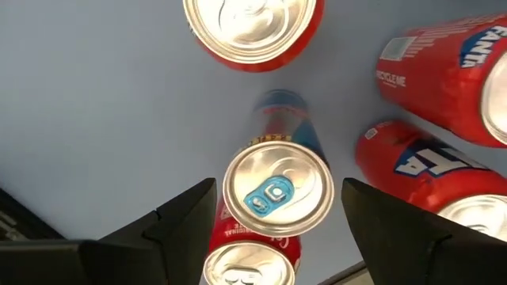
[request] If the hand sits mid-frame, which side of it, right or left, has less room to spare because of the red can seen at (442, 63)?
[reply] right
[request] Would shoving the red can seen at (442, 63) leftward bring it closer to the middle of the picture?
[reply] yes
